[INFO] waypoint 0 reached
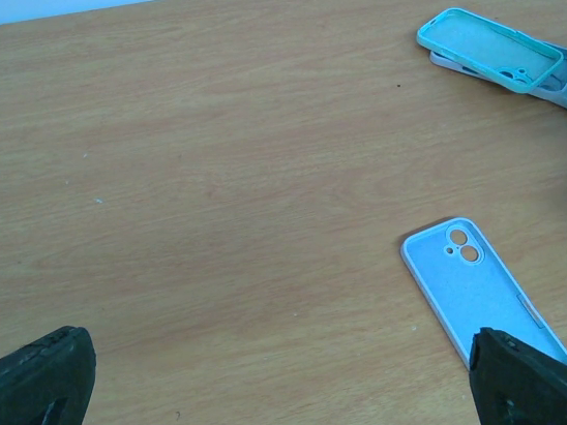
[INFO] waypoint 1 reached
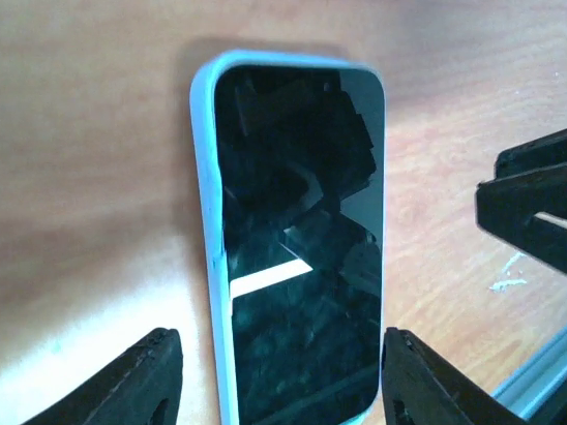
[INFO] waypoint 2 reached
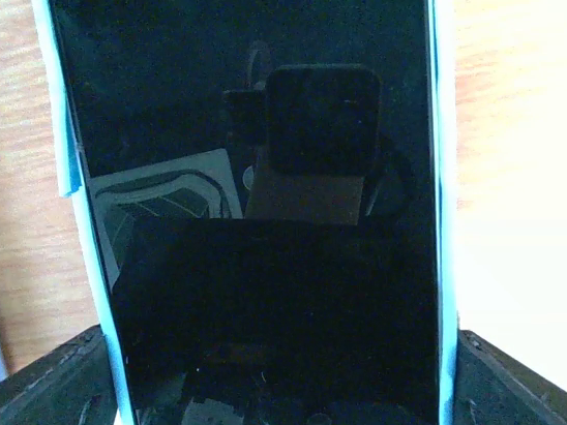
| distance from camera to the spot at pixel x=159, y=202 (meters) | 0.080 |
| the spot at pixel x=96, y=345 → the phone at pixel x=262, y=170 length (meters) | 0.048 |
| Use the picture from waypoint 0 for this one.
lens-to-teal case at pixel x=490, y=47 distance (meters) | 0.468 |
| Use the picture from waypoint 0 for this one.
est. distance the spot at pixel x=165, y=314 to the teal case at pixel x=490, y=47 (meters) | 0.457 |
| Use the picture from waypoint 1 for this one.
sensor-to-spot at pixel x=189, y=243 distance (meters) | 0.136 |
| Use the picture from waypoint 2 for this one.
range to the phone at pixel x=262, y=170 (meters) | 0.079 |
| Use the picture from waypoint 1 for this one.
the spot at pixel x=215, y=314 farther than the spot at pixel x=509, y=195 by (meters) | 0.020 |
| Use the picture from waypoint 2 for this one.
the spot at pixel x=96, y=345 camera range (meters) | 0.079 |
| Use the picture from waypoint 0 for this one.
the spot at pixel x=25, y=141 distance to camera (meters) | 0.429 |
